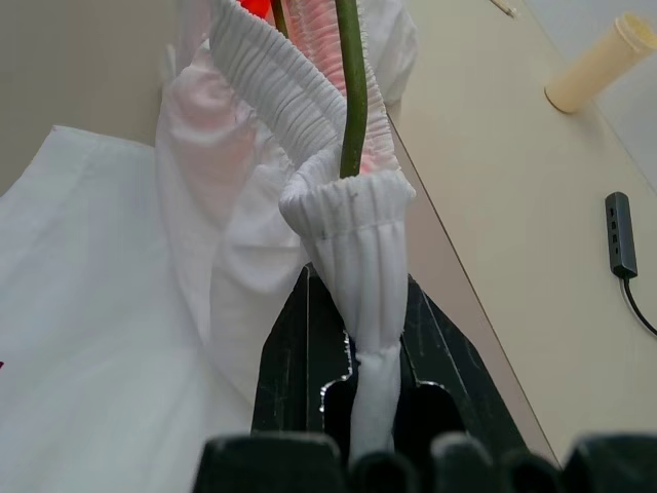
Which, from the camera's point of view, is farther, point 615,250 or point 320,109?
point 615,250

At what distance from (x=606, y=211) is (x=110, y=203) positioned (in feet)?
1.824

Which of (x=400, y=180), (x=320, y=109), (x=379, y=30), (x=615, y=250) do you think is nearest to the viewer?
(x=400, y=180)

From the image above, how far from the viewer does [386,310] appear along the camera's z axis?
62 millimetres

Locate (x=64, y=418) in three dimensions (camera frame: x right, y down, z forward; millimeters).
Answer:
(-132, 90, 206)

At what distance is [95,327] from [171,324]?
41mm

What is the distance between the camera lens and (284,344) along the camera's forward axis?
6.2 cm

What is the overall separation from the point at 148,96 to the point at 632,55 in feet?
1.798

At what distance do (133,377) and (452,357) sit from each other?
213 millimetres

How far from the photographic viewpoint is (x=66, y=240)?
0.246 metres

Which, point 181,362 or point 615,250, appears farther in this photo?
point 615,250

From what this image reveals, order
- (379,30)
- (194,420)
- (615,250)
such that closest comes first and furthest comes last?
(194,420) < (379,30) < (615,250)

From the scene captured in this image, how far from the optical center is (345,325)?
6.3 cm

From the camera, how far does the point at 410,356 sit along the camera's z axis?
0.060 metres

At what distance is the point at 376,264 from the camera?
6.1 centimetres

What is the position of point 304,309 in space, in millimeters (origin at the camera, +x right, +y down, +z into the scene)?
(-3, 11, 67)

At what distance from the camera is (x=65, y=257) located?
0.794 ft

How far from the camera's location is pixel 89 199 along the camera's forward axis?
0.856 ft

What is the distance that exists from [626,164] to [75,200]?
27.61 inches

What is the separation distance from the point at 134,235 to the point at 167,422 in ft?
0.385

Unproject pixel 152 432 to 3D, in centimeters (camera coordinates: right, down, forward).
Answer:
(-8.9, 10.0, 21.1)

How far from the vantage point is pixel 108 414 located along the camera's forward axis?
21.2 centimetres
